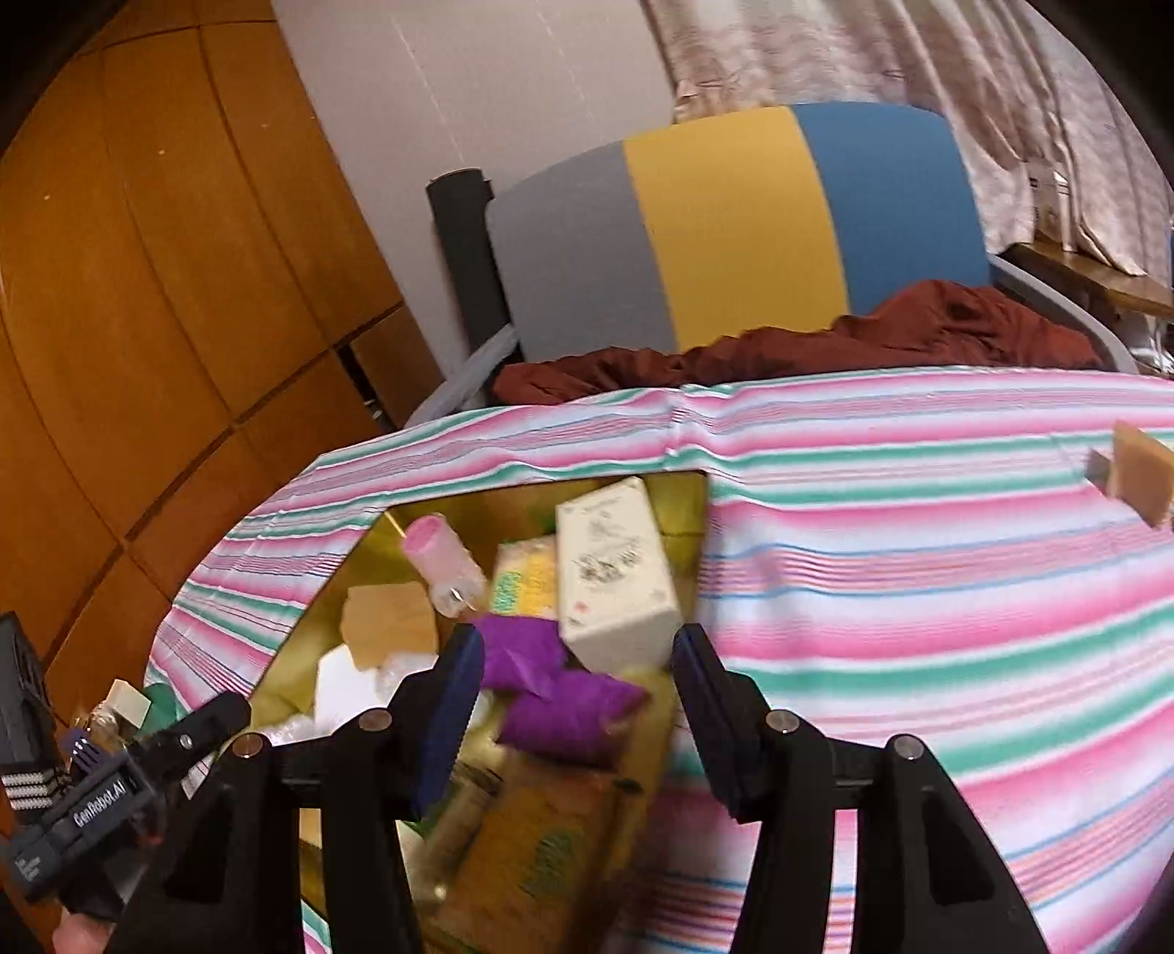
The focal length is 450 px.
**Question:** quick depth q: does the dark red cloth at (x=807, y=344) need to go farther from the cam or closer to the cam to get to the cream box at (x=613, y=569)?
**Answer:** closer

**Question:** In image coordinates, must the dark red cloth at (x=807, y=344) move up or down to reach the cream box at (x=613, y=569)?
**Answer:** down

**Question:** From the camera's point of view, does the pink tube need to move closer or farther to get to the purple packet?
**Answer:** closer

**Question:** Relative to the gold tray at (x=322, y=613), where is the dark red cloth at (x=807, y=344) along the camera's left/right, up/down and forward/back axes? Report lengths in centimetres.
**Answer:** right by 43.2 cm, up by 25.0 cm, forward by 9.8 cm

